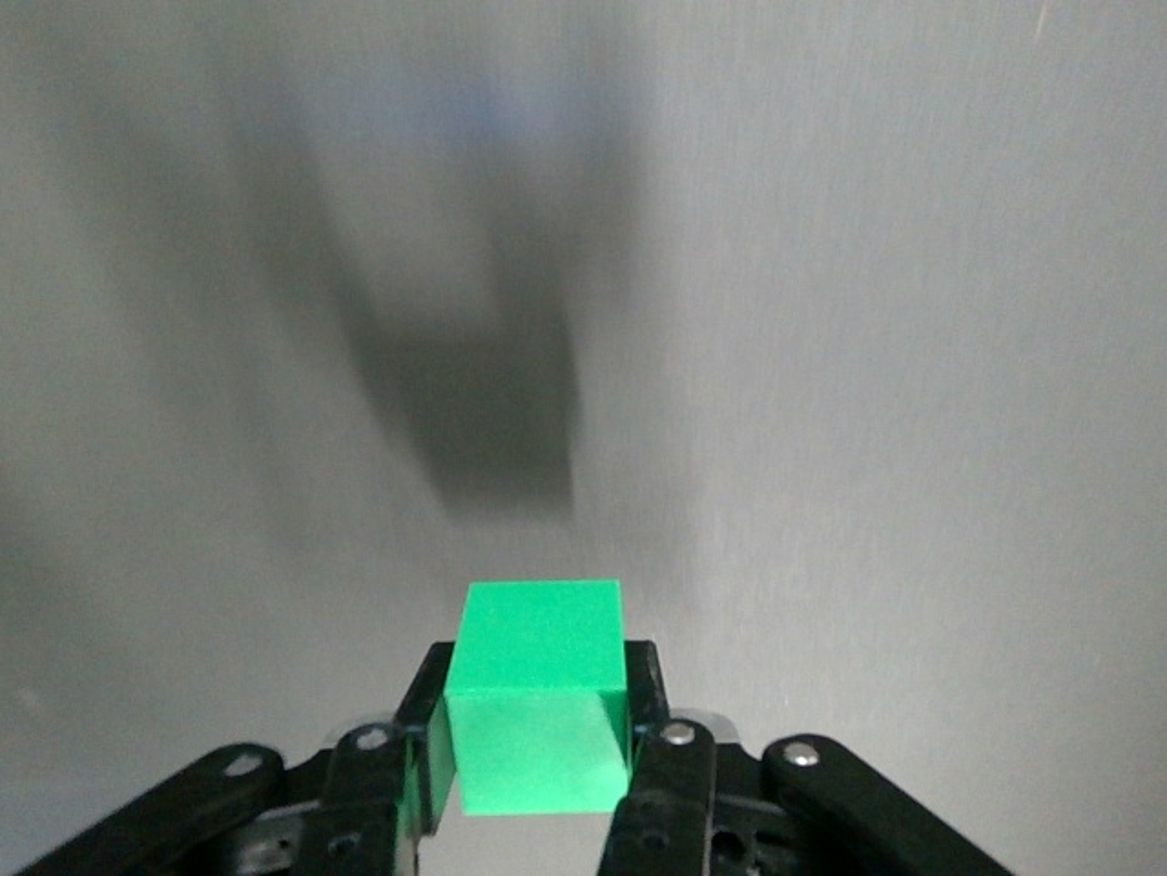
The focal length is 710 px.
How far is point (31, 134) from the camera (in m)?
0.150
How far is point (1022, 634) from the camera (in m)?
0.218
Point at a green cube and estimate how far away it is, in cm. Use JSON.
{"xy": [537, 685], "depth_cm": 13.0}
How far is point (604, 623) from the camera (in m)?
0.146
